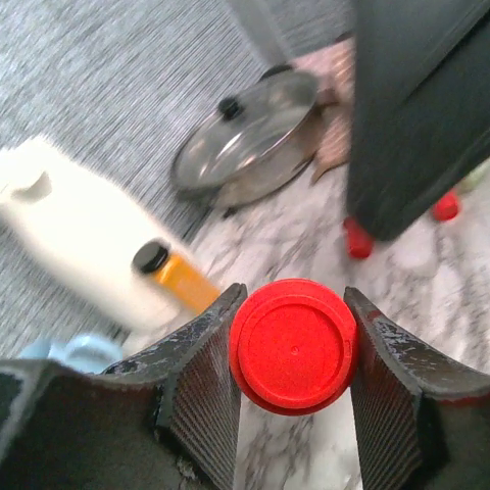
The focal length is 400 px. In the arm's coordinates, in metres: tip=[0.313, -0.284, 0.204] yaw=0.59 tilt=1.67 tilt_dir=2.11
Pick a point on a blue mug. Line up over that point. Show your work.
Blue mug: at (90, 352)
Spot straight below the gripper: (431, 459)
Offset right in the image ≈ -0.361 m
Offset up in the image ≈ 0.157 m
Image right, in the arm's axes = (cos(yaw), sin(yaw)) = (cos(0.59), sin(0.59)) = (0.831, 0.556)
Image up, in the arm's axes = (-sin(yaw), cos(yaw)) = (-0.556, 0.831)
Move = offset right × image right + offset up × image up = -0.361 × (0.831, 0.556) + 0.157 × (-0.556, 0.831) = (-0.387, -0.070) m
New position = tip + move = (0.313, -0.284) + (-0.387, -0.070) = (-0.074, -0.354) m
Distance to move = √((-0.387)² + (-0.070)²) = 0.393 m
Lined up to begin with (within 0.02 m)? 0.393 ≥ 0.02, so no
